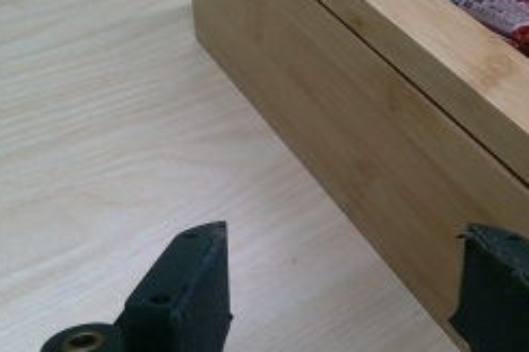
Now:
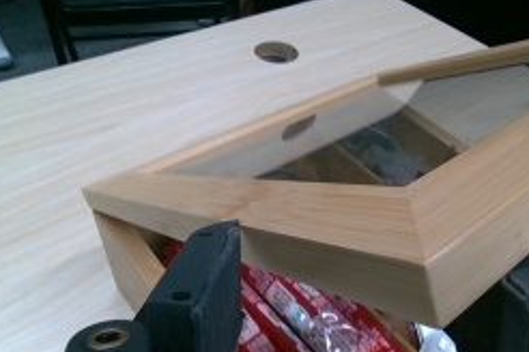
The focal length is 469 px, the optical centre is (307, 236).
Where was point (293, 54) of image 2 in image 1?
out of view
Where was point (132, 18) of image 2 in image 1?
out of view
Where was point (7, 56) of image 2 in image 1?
out of view
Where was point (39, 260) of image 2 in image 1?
[107, 7]
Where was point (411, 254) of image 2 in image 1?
moved
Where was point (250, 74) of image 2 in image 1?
out of view
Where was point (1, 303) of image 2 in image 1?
[63, 40]
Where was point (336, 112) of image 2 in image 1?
out of view
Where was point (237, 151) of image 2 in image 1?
out of view
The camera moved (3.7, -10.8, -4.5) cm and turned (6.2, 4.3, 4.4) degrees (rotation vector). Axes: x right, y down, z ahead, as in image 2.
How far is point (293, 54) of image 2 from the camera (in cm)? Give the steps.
Same point in image 1: out of view, so can't triangulate
Depth: about 52.8 cm
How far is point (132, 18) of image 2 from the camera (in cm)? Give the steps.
Same point in image 1: out of view, so can't triangulate
Depth: about 105.4 cm
